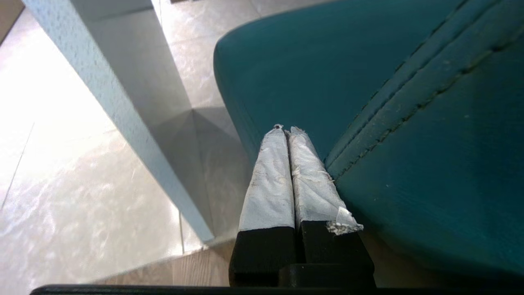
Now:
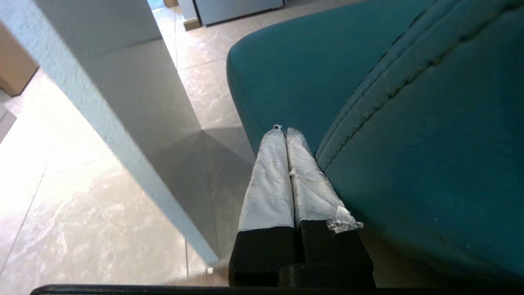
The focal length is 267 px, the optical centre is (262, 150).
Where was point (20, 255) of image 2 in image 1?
[4, 234]
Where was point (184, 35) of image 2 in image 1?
[169, 8]
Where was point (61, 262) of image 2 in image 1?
[50, 241]
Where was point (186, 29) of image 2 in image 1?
[172, 2]
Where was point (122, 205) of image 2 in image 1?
[112, 185]
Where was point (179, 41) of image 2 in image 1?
[165, 14]
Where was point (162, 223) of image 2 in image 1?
[155, 203]
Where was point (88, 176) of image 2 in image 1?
[73, 154]
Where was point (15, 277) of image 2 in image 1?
[1, 258]
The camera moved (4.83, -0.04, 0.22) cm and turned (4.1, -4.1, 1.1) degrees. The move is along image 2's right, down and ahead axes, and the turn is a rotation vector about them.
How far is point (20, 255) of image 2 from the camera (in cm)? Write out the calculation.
In image 1: (4, 234)
Lens distortion: small
With the camera's turn undone = (4, 234) rotated by (-4.1, 4.1, -1.1) degrees = (35, 254)
Parallax in x = 35 - 20 = 15 px
Pixels from centre = 35 - 262 = -227 px
Depth = (focal length × move right - pixels from centre × move ahead) / parallax = (267 × 4.83 - (-227) × 0.22) / 15 = (1289.61 - (-49.94)) / 15 = 1339.55 / 15 = 89.3 cm
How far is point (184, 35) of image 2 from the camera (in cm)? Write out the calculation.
In image 1: (169, 8)
Lens distortion: small
With the camera's turn undone = (169, 8) rotated by (-4.1, 4.1, -1.1) degrees = (190, 36)
Parallax in x = 190 - 184 = 6 px, too small to triangulate
Depth by eye ≈ 204.5 cm
